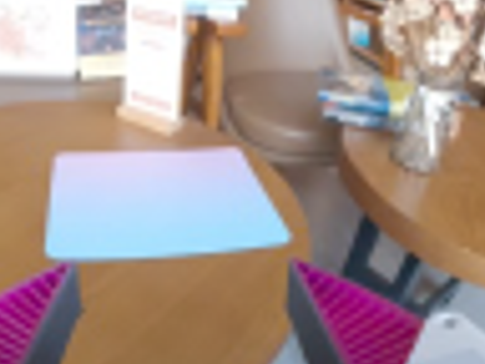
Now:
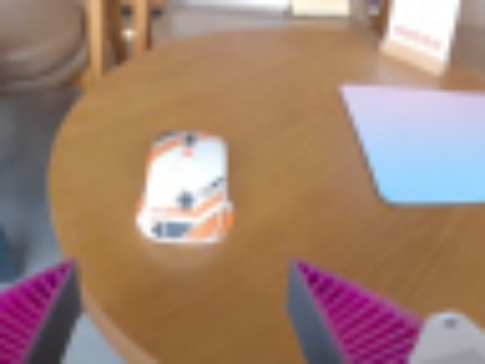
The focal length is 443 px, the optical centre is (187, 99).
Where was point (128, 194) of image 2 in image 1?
out of view
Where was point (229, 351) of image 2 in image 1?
out of view
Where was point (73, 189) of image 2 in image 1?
out of view
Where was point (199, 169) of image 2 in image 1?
out of view
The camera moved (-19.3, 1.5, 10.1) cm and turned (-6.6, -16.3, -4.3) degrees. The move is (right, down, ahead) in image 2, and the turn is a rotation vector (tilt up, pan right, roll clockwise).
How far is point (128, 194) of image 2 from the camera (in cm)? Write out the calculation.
In image 1: out of view, so can't triangulate
Depth by eye ≈ 35.6 cm
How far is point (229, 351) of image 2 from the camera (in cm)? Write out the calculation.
In image 1: out of view, so can't triangulate
Depth by eye ≈ 23.4 cm
